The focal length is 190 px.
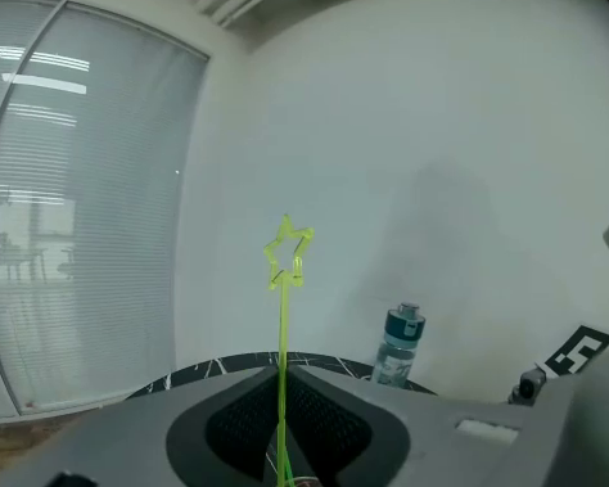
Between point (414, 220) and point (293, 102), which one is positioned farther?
point (293, 102)

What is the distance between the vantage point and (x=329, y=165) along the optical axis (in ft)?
2.448

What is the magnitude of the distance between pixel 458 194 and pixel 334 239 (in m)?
0.438

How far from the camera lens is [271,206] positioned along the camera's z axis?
0.833 m

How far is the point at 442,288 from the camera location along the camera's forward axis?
0.537m

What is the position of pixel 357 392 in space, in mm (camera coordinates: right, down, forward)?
(23, 58, 63)

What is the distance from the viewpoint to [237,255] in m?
0.890

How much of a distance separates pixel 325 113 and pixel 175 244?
107.4 cm

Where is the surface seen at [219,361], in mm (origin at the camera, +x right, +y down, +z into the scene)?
(-232, 324, 441)

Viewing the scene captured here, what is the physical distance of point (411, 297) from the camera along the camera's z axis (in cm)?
57.8

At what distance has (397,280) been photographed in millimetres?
607

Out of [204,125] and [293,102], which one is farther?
[204,125]

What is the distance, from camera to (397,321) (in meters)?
0.309

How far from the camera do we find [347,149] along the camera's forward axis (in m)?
0.723

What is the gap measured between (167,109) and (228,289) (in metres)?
1.149

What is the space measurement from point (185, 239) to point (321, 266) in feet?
2.784

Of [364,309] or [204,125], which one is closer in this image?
[364,309]

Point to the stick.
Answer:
(284, 324)
